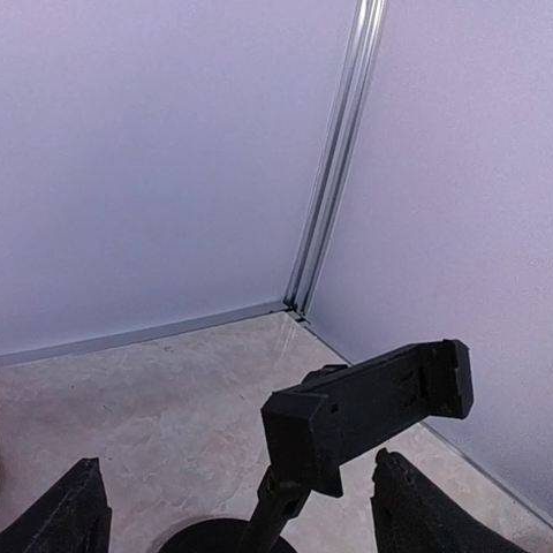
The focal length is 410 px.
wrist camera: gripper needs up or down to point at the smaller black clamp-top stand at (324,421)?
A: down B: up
B

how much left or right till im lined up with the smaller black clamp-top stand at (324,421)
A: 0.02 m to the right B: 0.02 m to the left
A

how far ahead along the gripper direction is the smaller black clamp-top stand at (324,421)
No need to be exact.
0.01 m

